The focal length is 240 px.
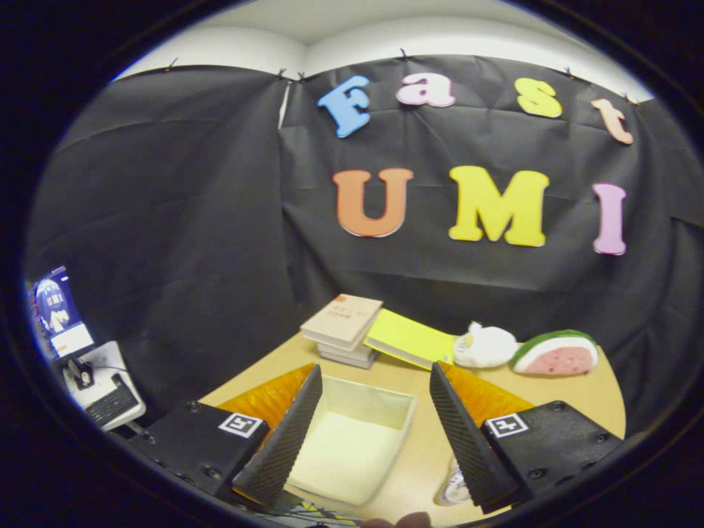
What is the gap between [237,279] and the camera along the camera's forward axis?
3.019 feet

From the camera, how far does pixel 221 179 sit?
2.639ft

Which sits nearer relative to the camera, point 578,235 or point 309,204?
point 578,235

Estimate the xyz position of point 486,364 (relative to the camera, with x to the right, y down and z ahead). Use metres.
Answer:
(0.361, 0.319, 0.514)

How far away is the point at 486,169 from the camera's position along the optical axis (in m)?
0.63

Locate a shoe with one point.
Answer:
[454,487]

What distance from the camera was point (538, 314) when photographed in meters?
0.64

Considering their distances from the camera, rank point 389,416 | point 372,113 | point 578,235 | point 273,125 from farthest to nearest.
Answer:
point 273,125
point 372,113
point 578,235
point 389,416

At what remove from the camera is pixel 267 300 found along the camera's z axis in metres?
1.03

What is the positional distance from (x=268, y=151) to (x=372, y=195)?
1.867 ft

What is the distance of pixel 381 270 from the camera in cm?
89.0

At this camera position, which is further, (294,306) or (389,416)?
(294,306)

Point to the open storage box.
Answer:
(350, 440)

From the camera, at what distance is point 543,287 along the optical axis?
0.61 m

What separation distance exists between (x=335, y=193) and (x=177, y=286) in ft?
2.50

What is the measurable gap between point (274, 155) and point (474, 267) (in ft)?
3.32

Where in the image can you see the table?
(562, 396)

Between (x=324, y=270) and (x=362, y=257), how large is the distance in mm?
202

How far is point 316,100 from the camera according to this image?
84.4cm

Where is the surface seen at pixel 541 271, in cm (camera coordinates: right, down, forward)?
(63.6, 2.5, 60.9)
